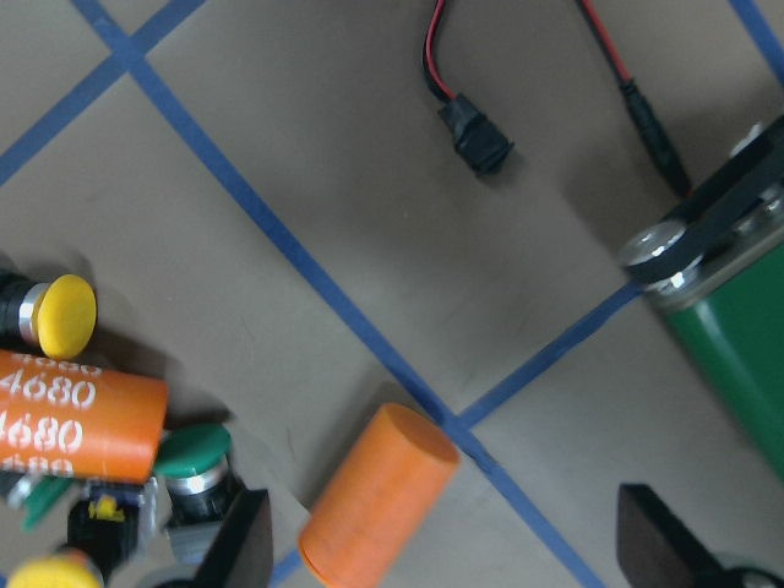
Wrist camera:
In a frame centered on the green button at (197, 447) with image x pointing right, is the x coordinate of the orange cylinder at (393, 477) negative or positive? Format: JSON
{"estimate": "positive"}

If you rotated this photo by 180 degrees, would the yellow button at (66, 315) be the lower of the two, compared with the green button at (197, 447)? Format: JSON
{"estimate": "yes"}

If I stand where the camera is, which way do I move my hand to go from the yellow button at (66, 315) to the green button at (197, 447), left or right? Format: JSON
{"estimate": "right"}

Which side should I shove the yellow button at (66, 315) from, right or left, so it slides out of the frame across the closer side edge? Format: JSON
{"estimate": "right"}

